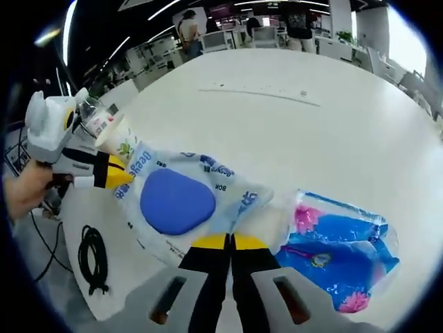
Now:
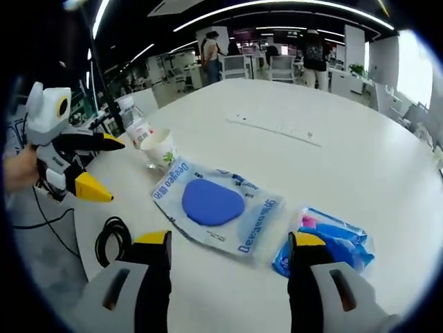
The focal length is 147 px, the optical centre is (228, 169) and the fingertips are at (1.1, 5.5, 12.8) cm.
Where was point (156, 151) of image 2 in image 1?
[110, 145]
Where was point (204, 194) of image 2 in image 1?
[165, 189]
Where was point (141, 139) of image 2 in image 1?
[100, 130]
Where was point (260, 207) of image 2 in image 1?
[236, 205]
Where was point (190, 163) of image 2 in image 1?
[153, 150]
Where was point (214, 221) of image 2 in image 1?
[176, 229]
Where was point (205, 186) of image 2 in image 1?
[167, 178]
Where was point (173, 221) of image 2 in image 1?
[132, 229]
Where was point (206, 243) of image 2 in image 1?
[164, 260]
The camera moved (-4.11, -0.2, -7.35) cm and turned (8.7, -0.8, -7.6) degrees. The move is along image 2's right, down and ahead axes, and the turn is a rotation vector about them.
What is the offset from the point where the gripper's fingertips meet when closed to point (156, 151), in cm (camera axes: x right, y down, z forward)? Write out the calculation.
Same point in image 1: (110, 145)
Lens distortion: too large to triangulate
Depth by eye ≈ 24.7 cm
Right of the camera ≈ -13.3 cm
Down from the camera ≈ -3.2 cm
Offset = (right, down, depth) - fingertips = (-13.3, -3.2, 24.7) - (1.1, 5.5, 12.8) = (-14.4, -8.7, 11.9) cm
Between the fingers? no
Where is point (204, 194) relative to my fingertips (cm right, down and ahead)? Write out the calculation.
Same point in image 1: (165, 189)
Lens distortion: too large to triangulate
Depth by eye ≈ 23.7 cm
Right of the camera ≈ -3.9 cm
Down from the camera ≈ 4.2 cm
Offset = (right, down, depth) - fingertips = (-3.9, 4.2, 23.7) - (1.1, 5.5, 12.8) = (-5.0, -1.3, 10.9) cm
Between the fingers? no
